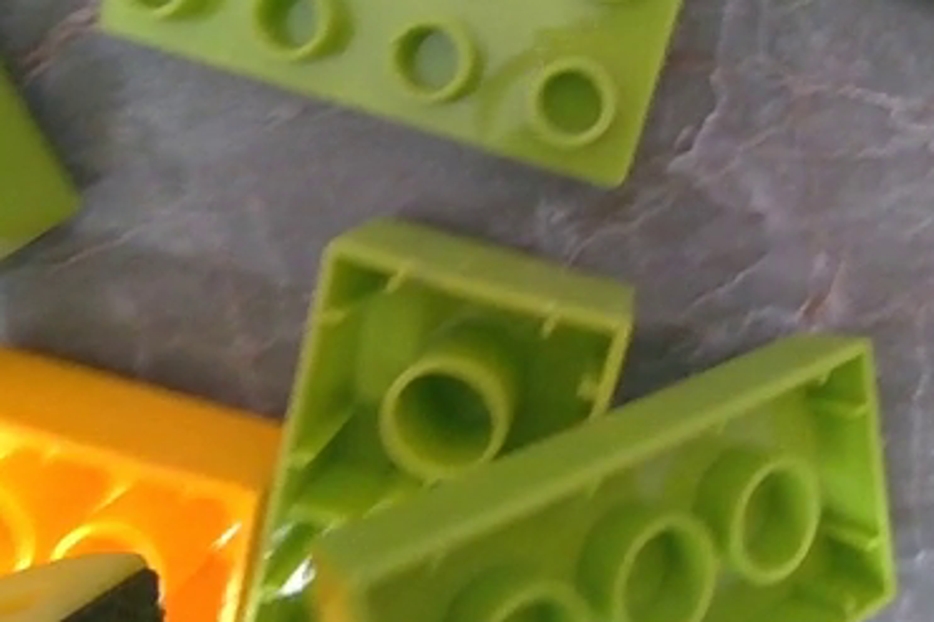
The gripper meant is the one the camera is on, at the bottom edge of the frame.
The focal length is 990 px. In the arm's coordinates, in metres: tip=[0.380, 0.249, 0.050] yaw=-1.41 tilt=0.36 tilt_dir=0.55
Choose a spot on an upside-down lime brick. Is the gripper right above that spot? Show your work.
Upside-down lime brick: pixel (607, 590)
Where the gripper would land: (557, 598)
Gap right in the image ≈ 0.004 m
Gap up in the image ≈ 0.002 m
Image right, in the arm's axes = (cos(yaw), sin(yaw)) = (cos(-1.41), sin(-1.41)) = (0.160, -0.987)
Image up, in the arm's axes = (-sin(yaw), cos(yaw)) = (0.987, 0.160)
Move = gap right · image right + gap up · image up = 0.004 · (0.160, -0.987) + 0.002 · (0.987, 0.160) = (0.003, -0.004) m
Goal = tip + move = (0.380, 0.249) + (0.003, -0.004) = (0.383, 0.245) m
Distance to move = √(0.003² + (-0.004)²) = 0.005 m
Lined up (within 0.02 m)? 0.005 < 0.02, so yes
